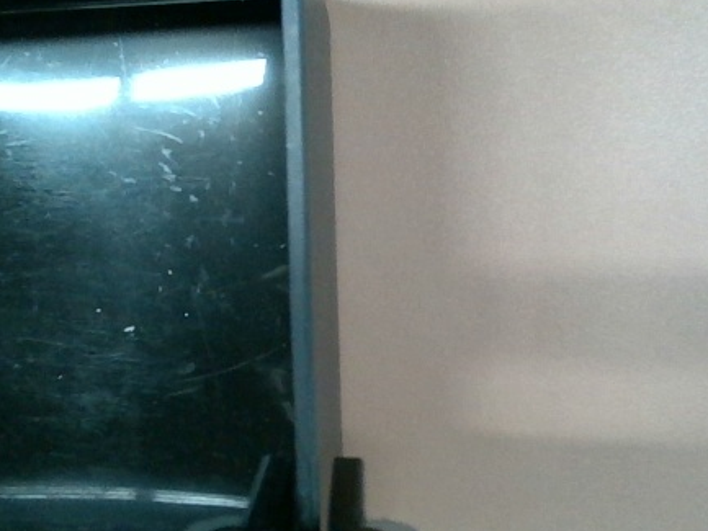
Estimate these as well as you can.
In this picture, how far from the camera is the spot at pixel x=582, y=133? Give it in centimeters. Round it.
21
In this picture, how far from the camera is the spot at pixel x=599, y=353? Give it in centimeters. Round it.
22
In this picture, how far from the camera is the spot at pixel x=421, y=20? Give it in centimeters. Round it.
21
